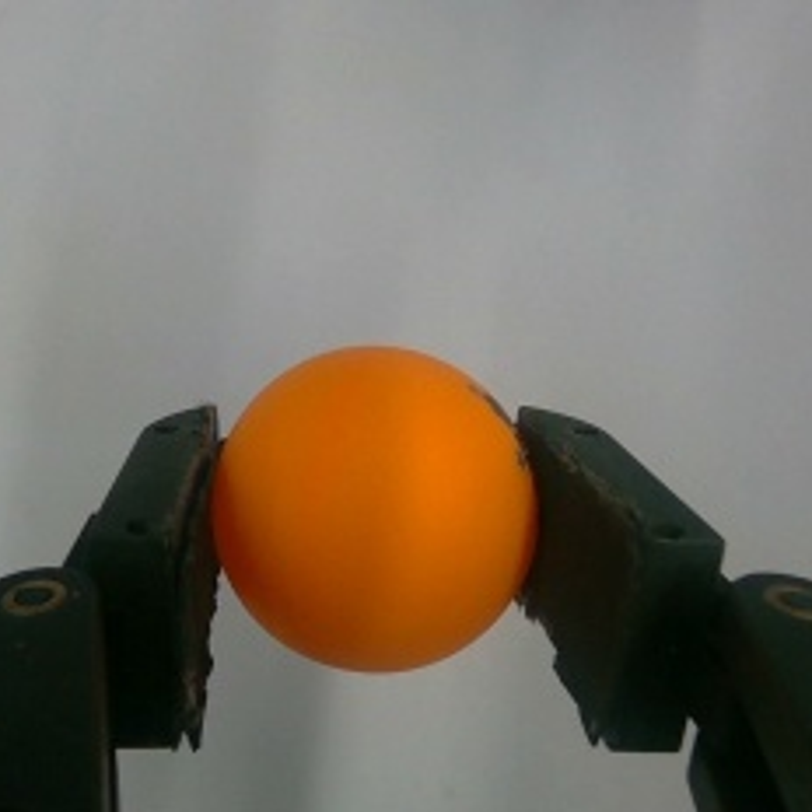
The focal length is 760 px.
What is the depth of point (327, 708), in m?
0.209
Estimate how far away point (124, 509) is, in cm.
7.2
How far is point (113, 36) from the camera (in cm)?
25.8
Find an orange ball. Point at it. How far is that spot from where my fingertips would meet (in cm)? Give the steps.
Where the fingertips would meet: pixel (365, 470), depth ≈ 11.4 cm
Orange ball: pixel (376, 509), depth ≈ 7.5 cm
Forward = object depth - fingertip depth = 7.5 - 11.4 = -3.9 cm
Right of the fingertips ≈ -0.2 cm
Down from the fingertips ≈ 0.1 cm
Straight-line distance = √(forward² + right² + down²) = √((-3.9)² + (-0.2)² + 0.1²) = 3.9 cm
